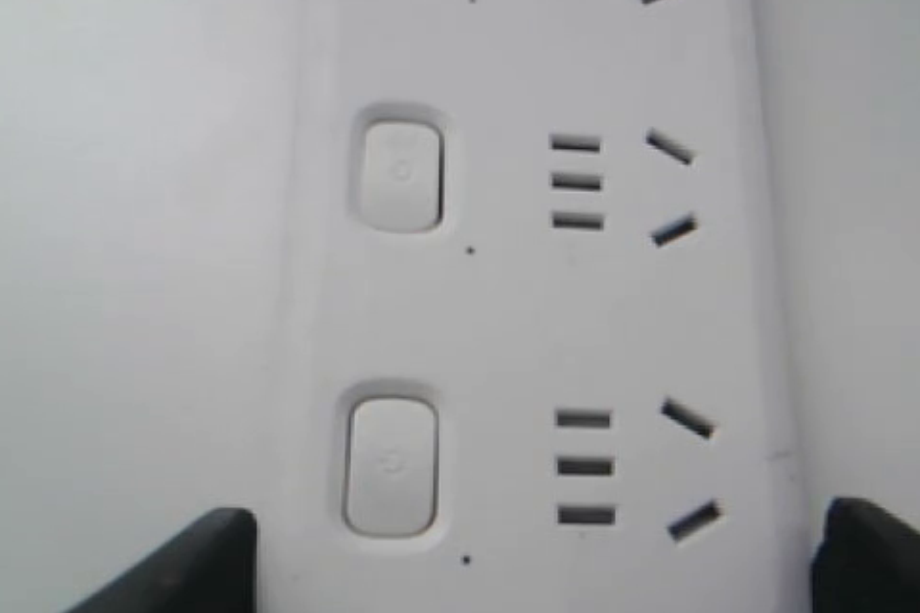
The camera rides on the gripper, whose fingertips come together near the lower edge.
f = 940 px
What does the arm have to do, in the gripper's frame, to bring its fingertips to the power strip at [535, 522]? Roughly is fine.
left: 0 cm / up: 1 cm / forward: 0 cm
